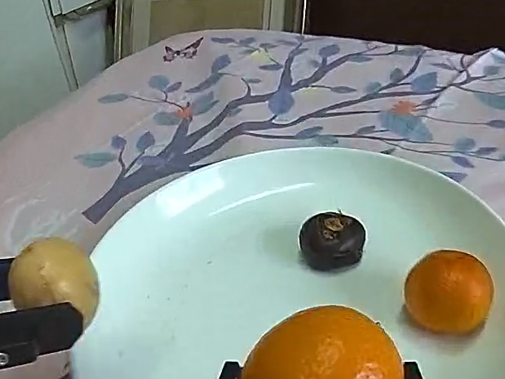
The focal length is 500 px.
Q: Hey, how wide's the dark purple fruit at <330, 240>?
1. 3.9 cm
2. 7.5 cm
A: 1
